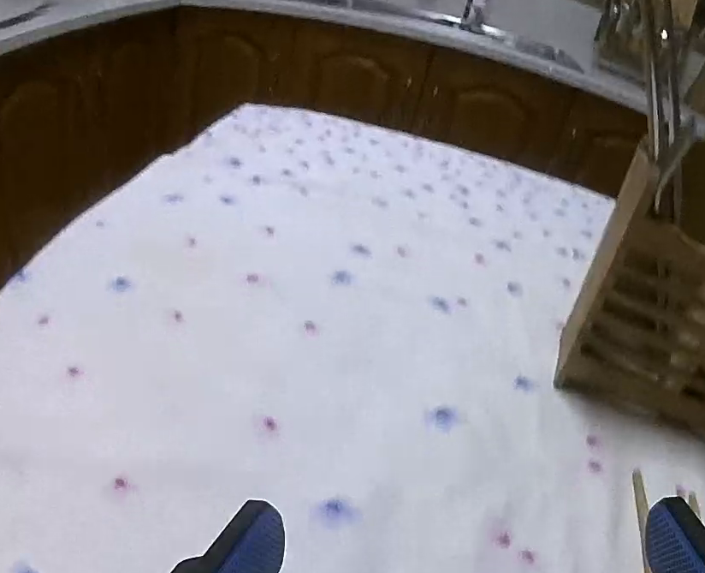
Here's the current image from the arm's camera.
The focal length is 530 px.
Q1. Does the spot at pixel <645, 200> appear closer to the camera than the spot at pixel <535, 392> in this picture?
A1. yes

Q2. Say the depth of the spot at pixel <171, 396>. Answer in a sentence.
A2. I'd say 9.4 inches.

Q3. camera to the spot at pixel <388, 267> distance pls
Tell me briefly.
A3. Close to 14.1 inches.

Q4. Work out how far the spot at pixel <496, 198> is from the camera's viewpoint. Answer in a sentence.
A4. The spot at pixel <496, 198> sits about 19.4 inches away.

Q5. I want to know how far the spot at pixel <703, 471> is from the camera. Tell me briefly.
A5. 9.5 inches.

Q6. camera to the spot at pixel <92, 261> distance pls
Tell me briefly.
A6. Estimated at 12.3 inches.

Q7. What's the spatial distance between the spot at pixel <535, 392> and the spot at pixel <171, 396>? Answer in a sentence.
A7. It comes to 7.6 inches.

